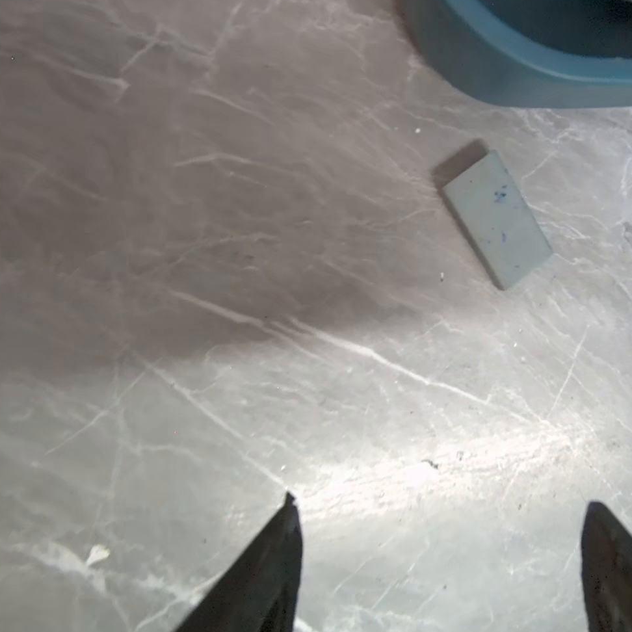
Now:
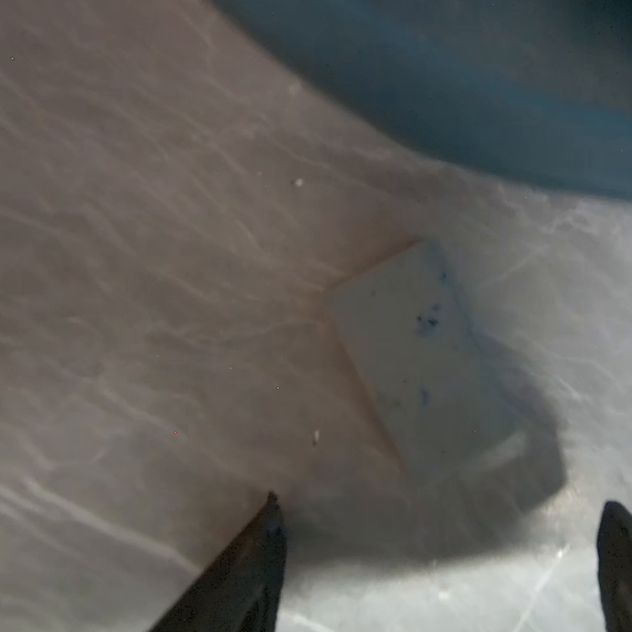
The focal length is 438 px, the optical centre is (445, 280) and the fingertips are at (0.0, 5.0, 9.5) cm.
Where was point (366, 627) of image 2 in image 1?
[481, 387]
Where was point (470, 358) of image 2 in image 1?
[525, 214]
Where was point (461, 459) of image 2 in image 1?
[526, 272]
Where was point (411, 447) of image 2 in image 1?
[499, 264]
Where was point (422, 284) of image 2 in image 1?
[495, 174]
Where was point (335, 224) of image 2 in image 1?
[439, 152]
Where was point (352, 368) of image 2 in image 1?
[461, 226]
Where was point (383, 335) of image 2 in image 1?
[478, 205]
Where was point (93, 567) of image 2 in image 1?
[329, 365]
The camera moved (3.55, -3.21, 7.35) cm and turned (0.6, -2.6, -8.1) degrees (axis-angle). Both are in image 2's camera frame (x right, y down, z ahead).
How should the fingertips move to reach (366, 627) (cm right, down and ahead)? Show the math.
Match in image 1: (481, 387)
Lens distortion: small
Without the rotation = (481, 387) rotated by (-0.6, 2.6, 8.1) degrees = (485, 398)
Disparity in y = 398 − 627 = -229 px
Pixels from centre = 398 − 280 = 118 px
Depth = (focal length × move down − pixels from centre × move ahead) / disparity = (438 × (-3.21) − 118 × 7.35) / (-229) = (-1405.98 − 867.3) / (-229) = -2273.28 / (-229) = 9.9 cm
Right of the camera ≈ -1.8 cm
Down from the camera ≈ 7.4 cm
From the fingertips = (right, down, depth) − fingertips = (-1.8, 7.4, 9.9) − (0.0, 5.0, 9.5) = (-1.8, 2.4, 0.4) cm
Between the fingers? no
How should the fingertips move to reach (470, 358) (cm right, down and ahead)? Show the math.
Match in image 1: (525, 214)
Lens distortion: small, but non-square pixels can throw off triangulation
Depth by eye ≈ 9.1 cm
Right of the camera = (x − centre x) × depth / focal length = (470 − 445) × 9.1 / 438 = 0.5 cm
Down from the camera = (y − centre y) × depth / focal length = (358 − 280) × 9.1 / 438 = 1.6 cm
From the fingertips = (right, down, depth) − fingertips = (0.5, 1.6, 9.1) − (0.0, 5.0, 9.5) = (0.5, -3.4, -0.4) cm
Between the fingers? no
